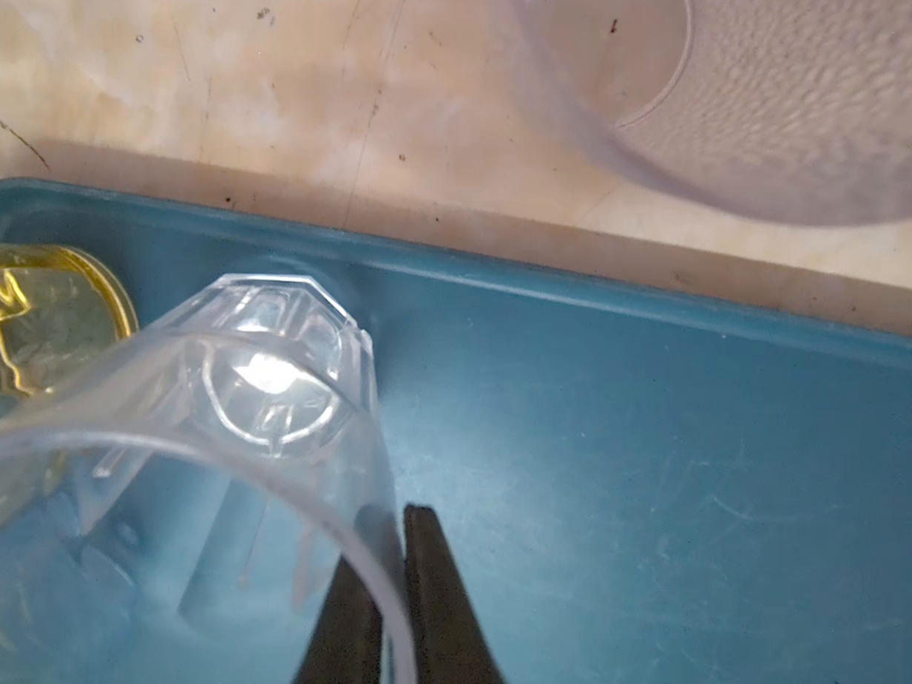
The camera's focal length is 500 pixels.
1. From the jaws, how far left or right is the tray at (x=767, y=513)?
That's 11.8 cm to the right.
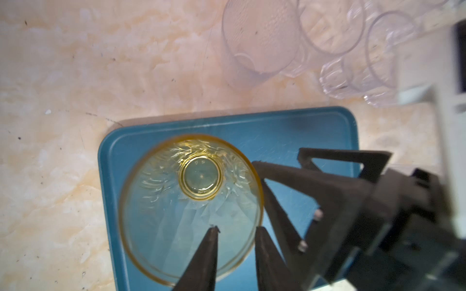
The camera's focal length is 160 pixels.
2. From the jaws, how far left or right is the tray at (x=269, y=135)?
That's 5.3 cm to the right.
